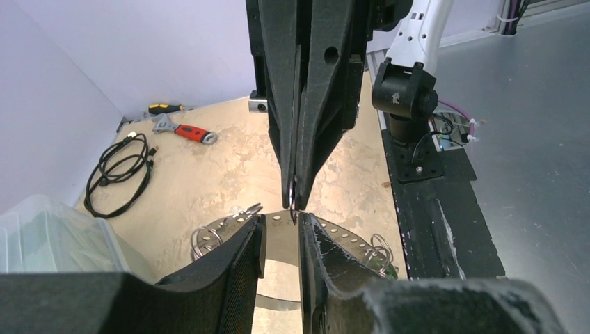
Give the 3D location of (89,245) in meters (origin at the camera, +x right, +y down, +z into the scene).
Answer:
(-0.266, 0.097, 0.374)

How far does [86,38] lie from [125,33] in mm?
107

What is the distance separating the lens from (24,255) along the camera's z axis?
0.31 m

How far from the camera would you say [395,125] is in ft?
1.59

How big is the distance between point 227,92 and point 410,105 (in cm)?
56.5

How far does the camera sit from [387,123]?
574 millimetres

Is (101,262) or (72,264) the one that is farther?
(101,262)

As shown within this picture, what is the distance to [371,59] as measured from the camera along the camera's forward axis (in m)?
0.70

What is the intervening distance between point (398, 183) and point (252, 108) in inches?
13.20

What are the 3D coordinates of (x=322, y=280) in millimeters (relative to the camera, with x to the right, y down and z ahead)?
(6, 27, 74)

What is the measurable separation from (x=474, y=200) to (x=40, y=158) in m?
0.87

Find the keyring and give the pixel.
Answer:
(293, 211)

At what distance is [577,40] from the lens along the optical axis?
565 mm

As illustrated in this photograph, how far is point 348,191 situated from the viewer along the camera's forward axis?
1.656ft

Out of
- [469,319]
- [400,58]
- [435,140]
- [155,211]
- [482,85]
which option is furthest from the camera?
[155,211]

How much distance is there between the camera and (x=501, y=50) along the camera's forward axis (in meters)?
0.61

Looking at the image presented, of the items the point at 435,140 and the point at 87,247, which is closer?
the point at 87,247

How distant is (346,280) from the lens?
0.243ft
